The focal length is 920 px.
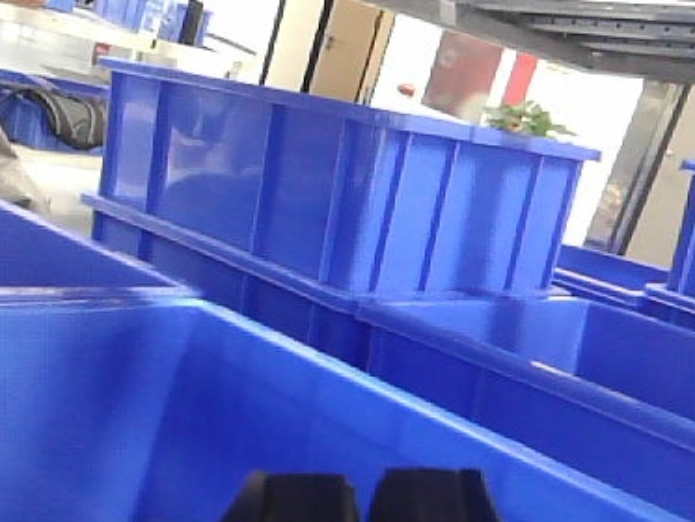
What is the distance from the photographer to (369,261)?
76.7cm

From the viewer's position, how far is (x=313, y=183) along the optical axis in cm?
77.5

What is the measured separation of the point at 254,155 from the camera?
82.1 cm

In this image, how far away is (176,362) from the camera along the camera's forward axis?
58.6 cm

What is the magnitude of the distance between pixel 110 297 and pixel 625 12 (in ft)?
2.491

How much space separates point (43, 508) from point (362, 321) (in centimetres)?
28.6

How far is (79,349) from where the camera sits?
537 millimetres

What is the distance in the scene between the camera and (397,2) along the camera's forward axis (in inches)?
45.67

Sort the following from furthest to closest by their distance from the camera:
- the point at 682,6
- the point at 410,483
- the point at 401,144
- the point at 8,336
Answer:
the point at 682,6 > the point at 401,144 > the point at 8,336 > the point at 410,483

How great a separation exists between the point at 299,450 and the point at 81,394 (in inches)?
5.40

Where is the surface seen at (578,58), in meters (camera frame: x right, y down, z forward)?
(0.360, -0.316, 1.443)

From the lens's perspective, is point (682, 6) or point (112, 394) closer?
point (112, 394)

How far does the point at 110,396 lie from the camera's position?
561 mm

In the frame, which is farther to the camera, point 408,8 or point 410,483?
point 408,8

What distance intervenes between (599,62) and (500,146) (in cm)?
69.1

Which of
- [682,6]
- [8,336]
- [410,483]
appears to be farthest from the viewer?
[682,6]

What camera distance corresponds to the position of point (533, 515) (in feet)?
1.356

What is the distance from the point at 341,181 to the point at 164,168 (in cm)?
23.0

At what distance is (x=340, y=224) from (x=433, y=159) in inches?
3.93

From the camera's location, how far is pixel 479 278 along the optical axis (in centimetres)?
87.3

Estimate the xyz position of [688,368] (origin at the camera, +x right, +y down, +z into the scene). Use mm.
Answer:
(319, 100, 864)

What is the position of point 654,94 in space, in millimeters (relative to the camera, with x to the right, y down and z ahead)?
(474, -258, 1431)

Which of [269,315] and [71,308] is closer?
[71,308]
